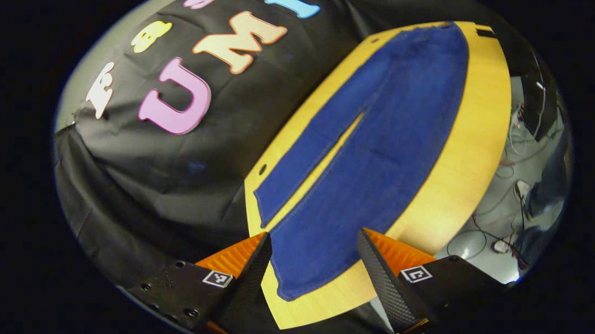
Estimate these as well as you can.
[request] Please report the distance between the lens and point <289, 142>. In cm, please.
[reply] 63.3 cm or so.
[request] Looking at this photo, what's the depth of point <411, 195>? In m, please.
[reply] About 0.177 m.
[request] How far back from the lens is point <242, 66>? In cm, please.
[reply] Approximately 60.6 cm.
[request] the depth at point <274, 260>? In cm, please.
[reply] About 31.2 cm from the camera.
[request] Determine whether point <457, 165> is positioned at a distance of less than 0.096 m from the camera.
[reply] no
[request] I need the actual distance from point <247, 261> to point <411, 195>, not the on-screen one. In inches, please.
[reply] I'd say 7.6 in.
